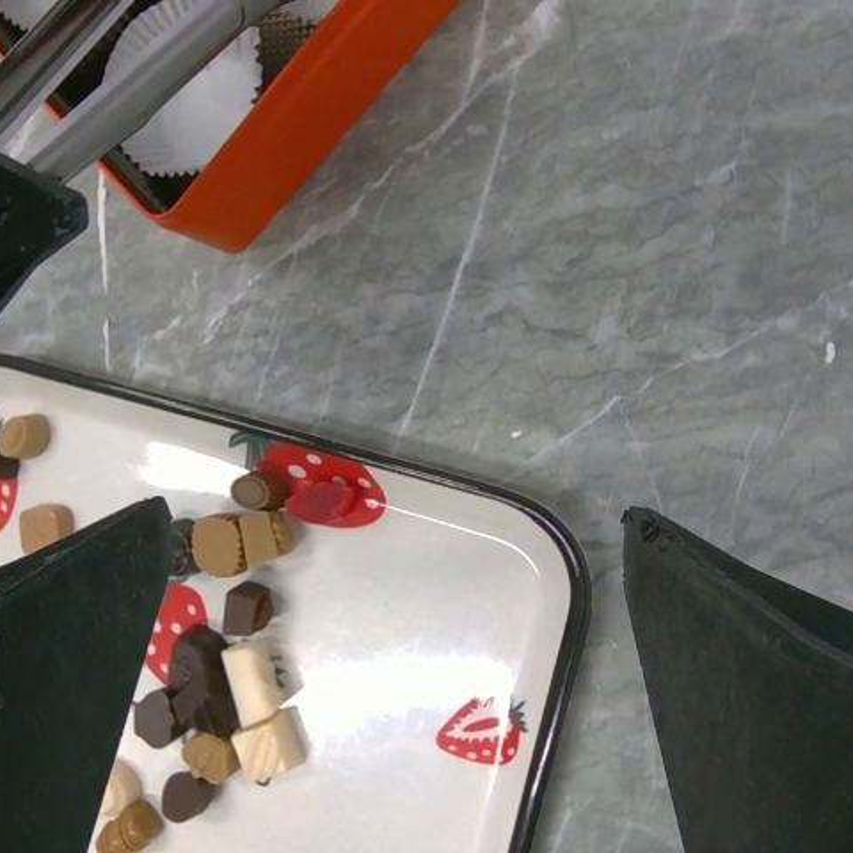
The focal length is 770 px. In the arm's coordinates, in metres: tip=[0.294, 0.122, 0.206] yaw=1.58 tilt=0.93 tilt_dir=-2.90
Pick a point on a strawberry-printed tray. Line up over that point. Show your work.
Strawberry-printed tray: at (423, 631)
Where the gripper would land: (545, 474)
Gap right in the picture ≈ -0.055 m
Gap up in the picture ≈ -0.071 m
Picture right, in the arm's axes = (cos(yaw), sin(yaw)) = (cos(1.58), sin(1.58)) = (-0.009, 1.000)
Picture up, in the arm's axes = (-sin(yaw), cos(yaw)) = (-1.000, -0.009)
Move = gap right × picture right + gap up × picture up = -0.055 × (-0.009, 1.000) + (-0.071) × (-1.000, -0.009) = (0.071, -0.054) m
Goal = tip + move = (0.294, 0.122) + (0.071, -0.054) = (0.365, 0.068) m
Distance to move = √(0.071² + (-0.054)²) = 0.089 m
Lined up before moving (within 0.02 m)? 0.089 ≥ 0.02, so no
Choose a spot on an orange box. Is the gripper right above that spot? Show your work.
Orange box: at (219, 205)
Where the gripper would land: (545, 474)
Gap right in the picture ≈ -0.133 m
Gap up in the picture ≈ 0.117 m
Picture right, in the arm's axes = (cos(yaw), sin(yaw)) = (cos(1.58), sin(1.58)) = (-0.009, 1.000)
Picture up, in the arm's axes = (-sin(yaw), cos(yaw)) = (-1.000, -0.009)
Move = gap right × picture right + gap up × picture up = -0.133 × (-0.009, 1.000) + 0.117 × (-1.000, -0.009) = (-0.116, -0.134) m
Goal = tip + move = (0.294, 0.122) + (-0.116, -0.134) = (0.178, -0.012) m
Distance to move = √((-0.116)² + (-0.134)²) = 0.177 m
Lined up (within 0.02 m)? 0.177 ≥ 0.02, so no
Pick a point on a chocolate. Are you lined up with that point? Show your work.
Chocolate: at (187, 795)
Where the gripper would land: (545, 474)
Gap right in the picture ≈ -0.168 m
Gap up in the picture ≈ -0.154 m
Picture right, in the arm's axes = (cos(yaw), sin(yaw)) = (cos(1.58), sin(1.58)) = (-0.009, 1.000)
Picture up, in the arm's axes = (-sin(yaw), cos(yaw)) = (-1.000, -0.009)
Move = gap right × picture right + gap up × picture up = -0.168 × (-0.009, 1.000) + (-0.154) × (-1.000, -0.009) = (0.156, -0.167) m
Goal = tip + move = (0.294, 0.122) + (0.156, -0.167) = (0.450, -0.045) m
Distance to move = √(0.156² + (-0.167)²) = 0.229 m
Lined up (within 0.02 m)? 0.229 ≥ 0.02, so no
